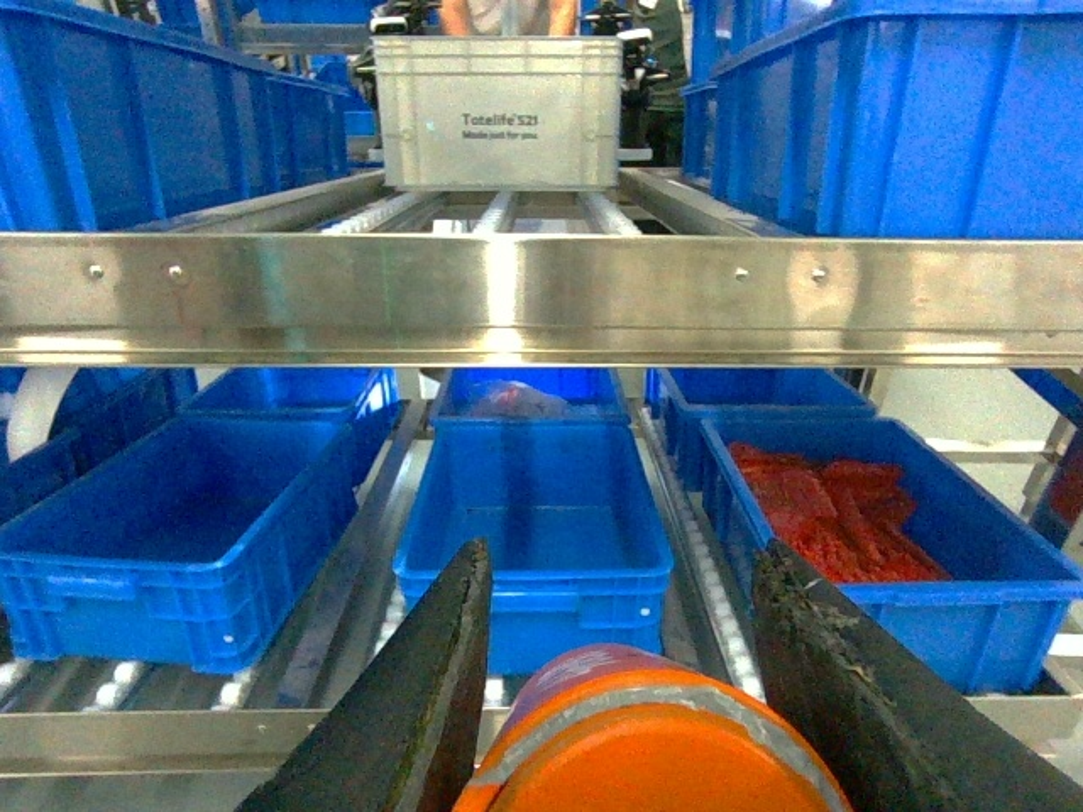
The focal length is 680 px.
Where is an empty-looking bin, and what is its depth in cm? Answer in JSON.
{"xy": [540, 510], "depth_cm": 117.5}
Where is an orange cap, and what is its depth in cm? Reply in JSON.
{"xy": [652, 736], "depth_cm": 6.5}
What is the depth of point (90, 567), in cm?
77.1
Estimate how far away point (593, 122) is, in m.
1.073
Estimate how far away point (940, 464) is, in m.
1.009
